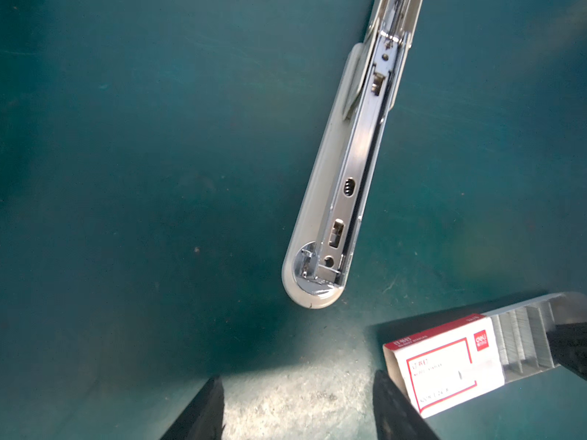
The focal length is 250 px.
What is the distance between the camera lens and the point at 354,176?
14.3cm

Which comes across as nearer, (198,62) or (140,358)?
(140,358)

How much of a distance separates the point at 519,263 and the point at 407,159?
0.334 ft

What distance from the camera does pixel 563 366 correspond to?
0.468 ft

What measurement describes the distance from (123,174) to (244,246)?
7.5 centimetres

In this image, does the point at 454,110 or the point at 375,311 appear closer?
the point at 375,311

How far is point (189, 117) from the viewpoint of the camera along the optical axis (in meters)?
0.146

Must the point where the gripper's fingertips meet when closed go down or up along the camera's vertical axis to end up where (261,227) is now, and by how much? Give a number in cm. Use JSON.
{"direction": "up", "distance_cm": 5.1}

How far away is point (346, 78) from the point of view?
16.0 centimetres

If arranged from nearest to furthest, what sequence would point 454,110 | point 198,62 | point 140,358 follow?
point 140,358
point 198,62
point 454,110

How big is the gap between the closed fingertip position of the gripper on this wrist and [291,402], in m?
0.058

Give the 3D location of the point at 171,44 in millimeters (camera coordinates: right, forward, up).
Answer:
(-71, 149, 94)

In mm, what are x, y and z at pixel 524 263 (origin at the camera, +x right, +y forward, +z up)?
(157, 164, -28)

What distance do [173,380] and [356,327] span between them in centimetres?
10.4

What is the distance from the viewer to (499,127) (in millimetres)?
174

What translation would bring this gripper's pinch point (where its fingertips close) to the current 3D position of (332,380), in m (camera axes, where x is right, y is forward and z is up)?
(0.023, 0.047, -0.031)

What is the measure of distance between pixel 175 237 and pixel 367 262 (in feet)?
0.367

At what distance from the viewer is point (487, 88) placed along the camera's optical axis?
0.177m

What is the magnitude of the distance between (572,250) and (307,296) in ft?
0.632

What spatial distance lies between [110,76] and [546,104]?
11.39 inches

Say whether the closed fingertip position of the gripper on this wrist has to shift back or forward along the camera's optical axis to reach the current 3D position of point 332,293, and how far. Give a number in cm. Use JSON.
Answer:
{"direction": "forward", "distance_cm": 5.1}

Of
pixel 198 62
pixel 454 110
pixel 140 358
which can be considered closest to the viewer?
pixel 140 358

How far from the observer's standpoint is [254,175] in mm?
146

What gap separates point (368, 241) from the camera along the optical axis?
0.495 feet

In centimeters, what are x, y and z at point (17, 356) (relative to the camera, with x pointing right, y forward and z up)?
(-13.6, 11.9, -6.3)

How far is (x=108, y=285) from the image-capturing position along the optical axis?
5.07 inches

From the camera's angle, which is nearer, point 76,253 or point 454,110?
point 76,253
